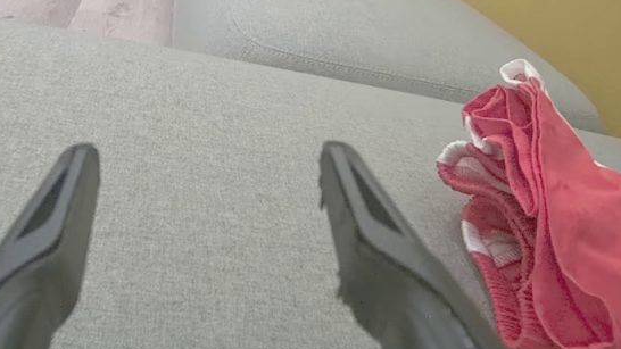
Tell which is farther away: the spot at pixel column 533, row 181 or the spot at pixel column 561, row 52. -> The spot at pixel column 561, row 52, I'd say.
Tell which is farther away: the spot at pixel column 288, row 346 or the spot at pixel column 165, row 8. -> The spot at pixel column 165, row 8, I'd say.
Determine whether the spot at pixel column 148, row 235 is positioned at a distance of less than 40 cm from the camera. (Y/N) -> Y
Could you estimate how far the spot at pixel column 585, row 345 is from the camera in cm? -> It's roughly 25.0 cm from the lens.
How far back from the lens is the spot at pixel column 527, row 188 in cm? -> Somewhere near 27.0 cm.
